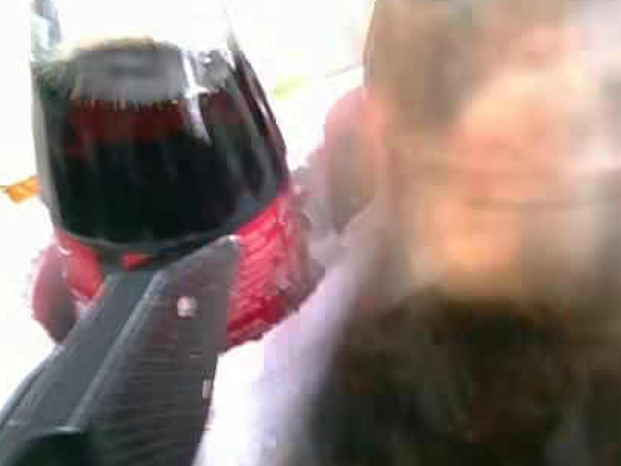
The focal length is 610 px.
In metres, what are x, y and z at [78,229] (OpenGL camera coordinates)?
(-0.045, 0.001, -0.122)

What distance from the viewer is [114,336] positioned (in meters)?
0.07

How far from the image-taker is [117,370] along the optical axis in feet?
0.21

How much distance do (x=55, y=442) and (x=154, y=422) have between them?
0.01 m

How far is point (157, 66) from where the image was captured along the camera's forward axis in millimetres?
112

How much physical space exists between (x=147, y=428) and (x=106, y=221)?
5.9 cm

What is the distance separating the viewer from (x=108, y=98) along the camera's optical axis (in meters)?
0.11

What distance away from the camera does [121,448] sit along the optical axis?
0.06 m

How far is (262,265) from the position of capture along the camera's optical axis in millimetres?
128

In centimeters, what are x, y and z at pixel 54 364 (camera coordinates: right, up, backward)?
(-2.7, -1.4, -6.6)

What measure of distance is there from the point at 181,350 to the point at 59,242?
0.06 m

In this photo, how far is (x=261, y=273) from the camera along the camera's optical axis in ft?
0.42

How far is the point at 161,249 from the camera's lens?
119 millimetres

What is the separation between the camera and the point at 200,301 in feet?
0.28

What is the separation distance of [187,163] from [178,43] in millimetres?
22

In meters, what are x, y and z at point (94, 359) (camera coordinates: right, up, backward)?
(-0.022, -0.013, -0.066)
